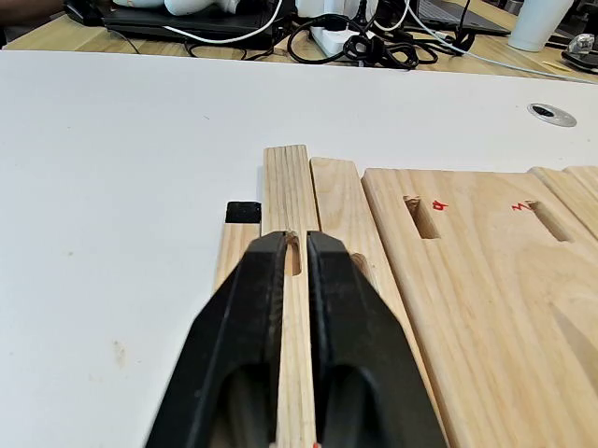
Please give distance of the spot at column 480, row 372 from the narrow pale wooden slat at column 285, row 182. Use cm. My estimate is 14.4 cm.
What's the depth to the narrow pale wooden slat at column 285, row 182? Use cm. The camera is 19.1 cm from the narrow pale wooden slat at column 285, row 182.
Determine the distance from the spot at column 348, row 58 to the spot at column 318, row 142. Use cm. My estimate is 23.7 cm.
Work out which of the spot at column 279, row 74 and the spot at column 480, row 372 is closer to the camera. The spot at column 480, row 372, it seems.
